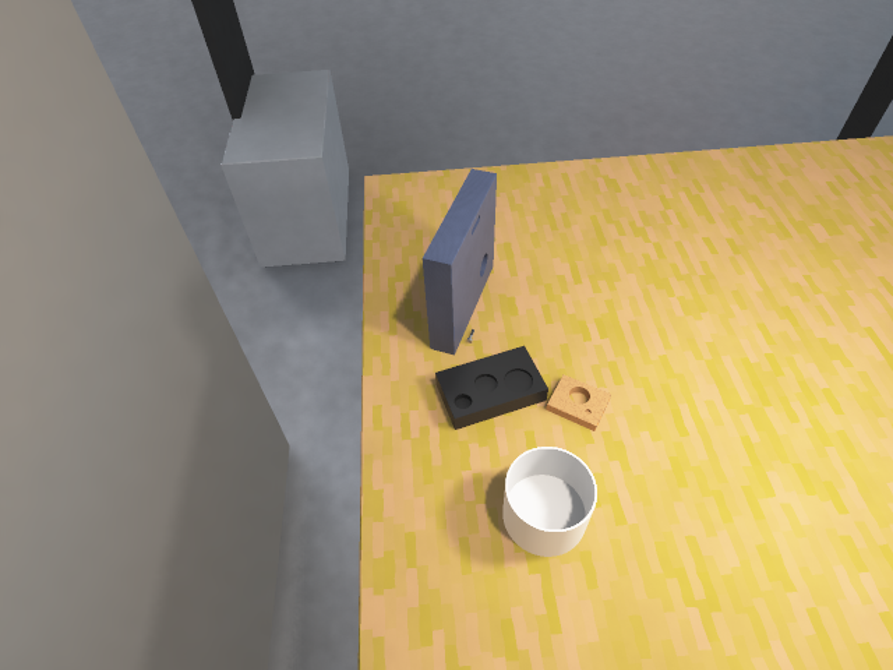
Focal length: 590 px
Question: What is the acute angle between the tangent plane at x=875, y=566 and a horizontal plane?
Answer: around 0 degrees

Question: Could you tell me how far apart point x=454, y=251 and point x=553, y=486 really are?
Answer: around 27.9 cm

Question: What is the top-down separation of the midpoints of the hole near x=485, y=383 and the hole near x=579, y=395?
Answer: around 11.3 cm

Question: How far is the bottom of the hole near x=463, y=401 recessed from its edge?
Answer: around 0.9 cm

